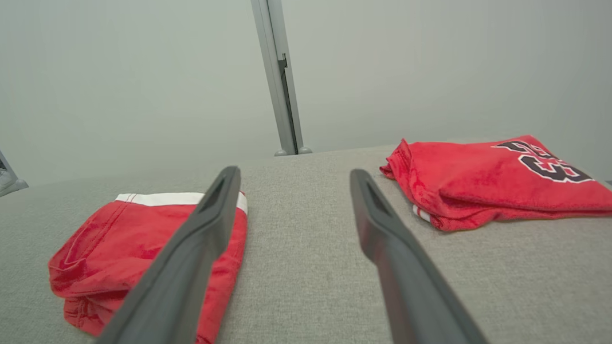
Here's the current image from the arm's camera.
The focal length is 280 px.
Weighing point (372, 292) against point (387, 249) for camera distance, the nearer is point (387, 249).
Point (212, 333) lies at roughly 0.200 meters from the camera.
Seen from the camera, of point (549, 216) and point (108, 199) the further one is point (108, 199).
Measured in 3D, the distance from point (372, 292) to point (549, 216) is 0.196 meters.
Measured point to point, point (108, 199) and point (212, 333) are 0.347 meters apart.
